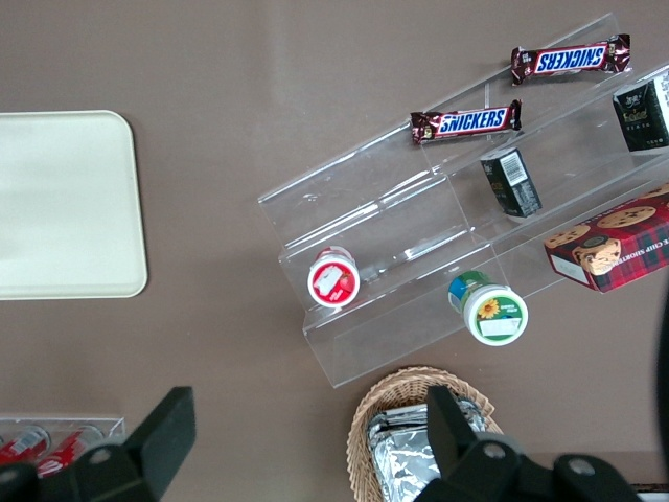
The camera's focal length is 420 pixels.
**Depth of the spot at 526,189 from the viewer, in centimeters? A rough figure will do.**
43 cm.

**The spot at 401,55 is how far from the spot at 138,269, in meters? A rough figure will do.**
0.45 m.

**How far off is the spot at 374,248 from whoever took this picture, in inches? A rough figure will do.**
22 in.

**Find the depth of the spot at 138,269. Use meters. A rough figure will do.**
0.58 m.

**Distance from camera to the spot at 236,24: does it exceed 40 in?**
No.

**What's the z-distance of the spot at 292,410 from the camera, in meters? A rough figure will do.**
0.61 m.

